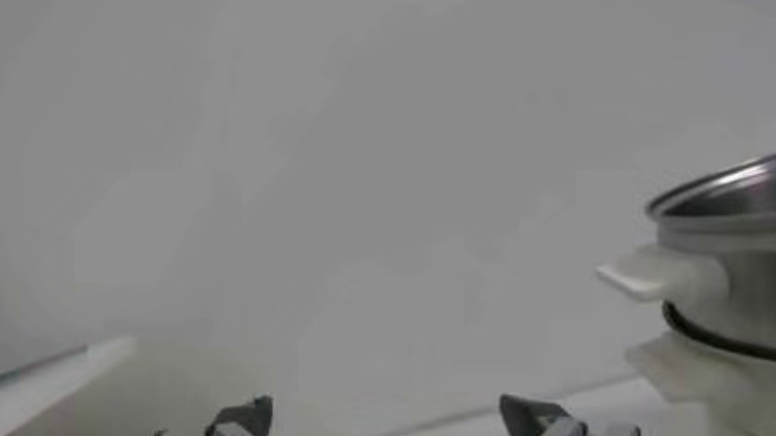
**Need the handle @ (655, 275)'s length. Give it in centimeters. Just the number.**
7.4

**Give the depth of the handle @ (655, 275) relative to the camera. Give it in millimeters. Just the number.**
309

